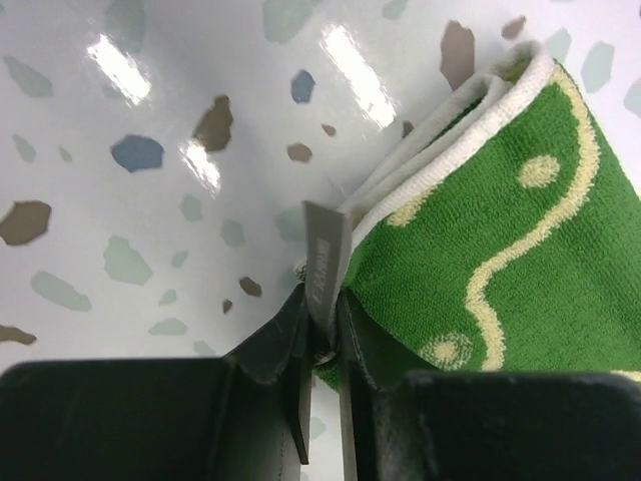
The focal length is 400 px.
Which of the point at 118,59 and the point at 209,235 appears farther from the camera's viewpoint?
the point at 209,235

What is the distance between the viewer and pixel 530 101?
0.112 meters

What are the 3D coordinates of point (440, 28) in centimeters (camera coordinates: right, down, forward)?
(3.5, -6.9, 12.3)

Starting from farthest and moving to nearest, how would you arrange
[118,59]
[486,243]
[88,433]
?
[486,243]
[118,59]
[88,433]

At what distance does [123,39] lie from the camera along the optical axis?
11.3 centimetres

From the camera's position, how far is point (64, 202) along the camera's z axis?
12.9 centimetres

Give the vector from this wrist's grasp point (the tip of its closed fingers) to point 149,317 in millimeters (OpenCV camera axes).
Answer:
(-67, 9, 0)

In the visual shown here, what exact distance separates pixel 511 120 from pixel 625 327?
10.6 centimetres

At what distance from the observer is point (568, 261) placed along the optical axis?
0.467 ft

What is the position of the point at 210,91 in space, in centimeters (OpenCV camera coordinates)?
(-3.7, -4.8, 12.2)

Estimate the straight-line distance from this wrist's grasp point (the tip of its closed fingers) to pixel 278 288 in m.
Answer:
0.018

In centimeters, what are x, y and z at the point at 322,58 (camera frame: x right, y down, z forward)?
(-0.2, -5.9, 12.2)

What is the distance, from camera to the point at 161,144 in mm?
126

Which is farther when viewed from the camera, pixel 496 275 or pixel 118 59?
pixel 496 275

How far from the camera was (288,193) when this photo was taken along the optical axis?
0.138 meters

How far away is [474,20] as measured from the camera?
0.124m

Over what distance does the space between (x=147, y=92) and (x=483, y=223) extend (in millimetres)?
114

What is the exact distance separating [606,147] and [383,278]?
8.3 centimetres

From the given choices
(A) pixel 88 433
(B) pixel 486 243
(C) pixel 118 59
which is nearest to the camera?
(A) pixel 88 433

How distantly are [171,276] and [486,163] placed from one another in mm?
115

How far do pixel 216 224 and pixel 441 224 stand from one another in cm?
7.7

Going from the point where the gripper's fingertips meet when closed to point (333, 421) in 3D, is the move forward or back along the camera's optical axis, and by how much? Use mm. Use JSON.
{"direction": "forward", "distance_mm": 34}

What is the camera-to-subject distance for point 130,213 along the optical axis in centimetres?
13.3

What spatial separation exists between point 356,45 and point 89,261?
0.380 feet

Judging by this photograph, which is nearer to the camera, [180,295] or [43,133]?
[43,133]

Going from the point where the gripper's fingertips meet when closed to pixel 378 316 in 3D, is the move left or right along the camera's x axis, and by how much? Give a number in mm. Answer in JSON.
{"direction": "right", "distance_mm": 19}

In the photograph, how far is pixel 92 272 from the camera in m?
0.139
